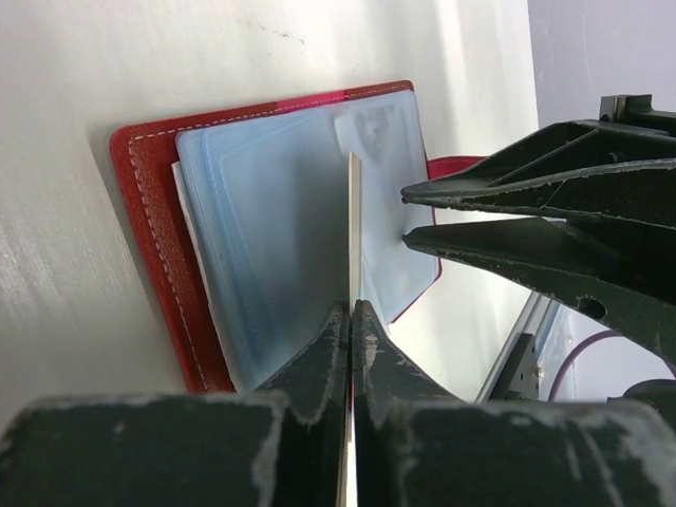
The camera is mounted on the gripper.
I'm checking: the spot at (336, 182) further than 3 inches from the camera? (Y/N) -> Y
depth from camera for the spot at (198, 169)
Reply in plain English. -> Somewhere near 4.6 inches.
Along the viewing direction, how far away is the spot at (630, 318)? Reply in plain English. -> Looks like 5.7 inches.
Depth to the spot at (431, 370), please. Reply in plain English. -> About 10.0 inches.
